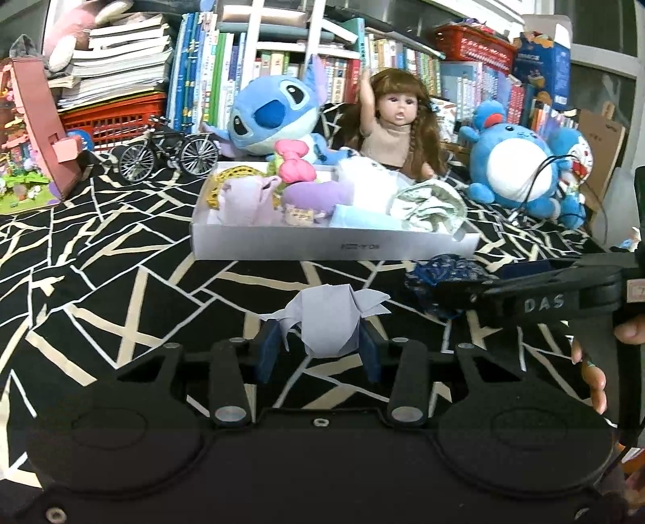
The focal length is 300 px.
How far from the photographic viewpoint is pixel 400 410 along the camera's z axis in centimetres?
6.1

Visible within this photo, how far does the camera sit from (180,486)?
36 mm

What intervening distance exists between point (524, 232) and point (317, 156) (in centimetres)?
37.2

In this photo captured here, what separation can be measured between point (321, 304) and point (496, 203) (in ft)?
1.806

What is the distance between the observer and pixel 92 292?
18.6 centimetres

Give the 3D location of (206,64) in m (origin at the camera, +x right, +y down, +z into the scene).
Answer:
(-0.196, -0.326, 0.415)

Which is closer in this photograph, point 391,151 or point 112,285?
point 112,285

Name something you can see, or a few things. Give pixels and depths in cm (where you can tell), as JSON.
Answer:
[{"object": "pink toy house", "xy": [36, 128]}, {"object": "white shallow box", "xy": [335, 243], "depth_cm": 26.5}, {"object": "long-haired doll", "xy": [397, 124], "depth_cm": 46.5}, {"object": "pale lilac crumpled cloth", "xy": [327, 319], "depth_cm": 13.7}, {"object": "round blue plush", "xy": [512, 165], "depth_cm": 47.2}, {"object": "blue Stitch plush", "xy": [274, 116], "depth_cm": 39.2}]

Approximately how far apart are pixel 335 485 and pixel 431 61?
75.8cm

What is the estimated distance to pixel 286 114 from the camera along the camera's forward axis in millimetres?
397

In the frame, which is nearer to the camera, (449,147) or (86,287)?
(86,287)

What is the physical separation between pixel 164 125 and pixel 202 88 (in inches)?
3.66

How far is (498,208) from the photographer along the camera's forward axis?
503mm

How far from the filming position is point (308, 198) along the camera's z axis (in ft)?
1.098

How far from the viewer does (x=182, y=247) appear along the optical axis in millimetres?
260

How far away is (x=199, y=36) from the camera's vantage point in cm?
37.6

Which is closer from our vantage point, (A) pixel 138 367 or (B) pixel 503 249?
(A) pixel 138 367

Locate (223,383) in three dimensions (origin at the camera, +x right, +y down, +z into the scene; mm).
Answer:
(-26, 34, 71)
